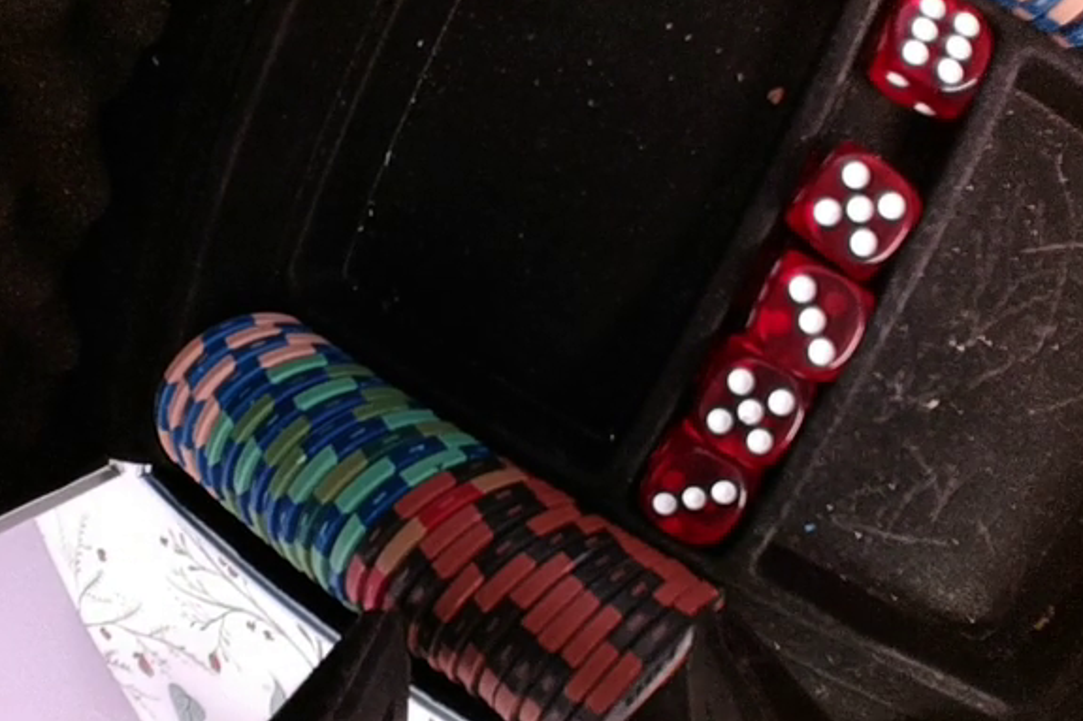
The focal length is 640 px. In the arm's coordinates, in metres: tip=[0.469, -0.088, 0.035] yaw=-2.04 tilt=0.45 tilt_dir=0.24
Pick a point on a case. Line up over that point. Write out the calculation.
Case: at (488, 123)
Spot straight below the gripper: (550, 637)
Gap right in the picture ≈ -0.020 m
Gap up in the picture ≈ 0.084 m
Picture right, in the arm's axes = (cos(yaw), sin(yaw)) = (cos(-2.04), sin(-2.04)) = (-0.452, -0.892)
Picture up, in the arm's axes = (-sin(yaw), cos(yaw)) = (0.892, -0.452)
Move = gap right · picture right + gap up · picture up = -0.020 · (-0.452, -0.892) + 0.084 · (0.892, -0.452) = (0.084, -0.020) m
Goal = tip + move = (0.469, -0.088) + (0.084, -0.020) = (0.553, -0.108) m
Length of the move = √(0.084² + (-0.020)²) = 0.086 m
Lined up before moving (within 0.02 m)? 0.086 ≥ 0.02, so no
